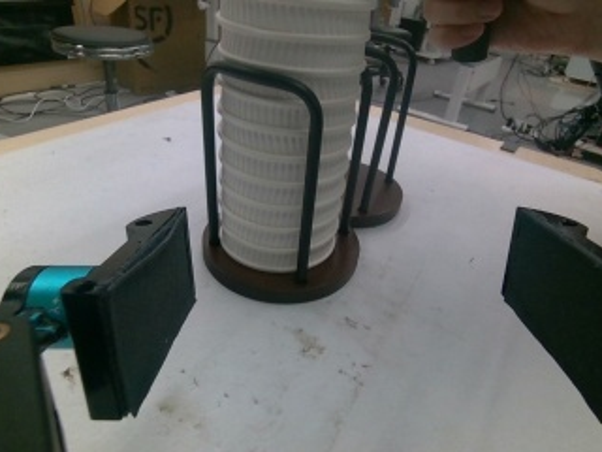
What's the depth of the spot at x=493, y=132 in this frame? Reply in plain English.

I'd estimate 265.7 cm.

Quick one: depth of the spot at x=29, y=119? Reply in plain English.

Somewhere near 199.9 cm.

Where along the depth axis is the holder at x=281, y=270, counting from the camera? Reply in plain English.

It's roughly 25.0 cm from the lens.

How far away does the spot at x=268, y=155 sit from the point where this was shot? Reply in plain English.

Depth: 21.1 cm.

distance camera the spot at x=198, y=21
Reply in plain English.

It's 245.2 cm away.

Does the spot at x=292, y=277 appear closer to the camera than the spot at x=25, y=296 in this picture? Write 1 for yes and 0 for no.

0

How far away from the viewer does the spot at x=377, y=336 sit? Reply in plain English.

Looks like 23.3 cm.

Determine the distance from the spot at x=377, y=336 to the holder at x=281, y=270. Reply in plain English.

About 6.9 cm apart.

